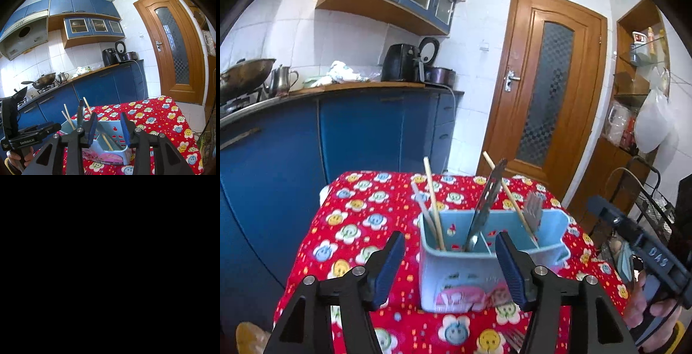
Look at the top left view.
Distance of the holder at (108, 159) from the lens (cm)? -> 15 cm.
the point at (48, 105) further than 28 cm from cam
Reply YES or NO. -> YES
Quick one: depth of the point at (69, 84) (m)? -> The camera is 0.68 m from the point at (69, 84).
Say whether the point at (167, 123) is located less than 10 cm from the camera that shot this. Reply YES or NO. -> NO
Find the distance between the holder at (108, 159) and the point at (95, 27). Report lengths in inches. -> It's about 56 in.
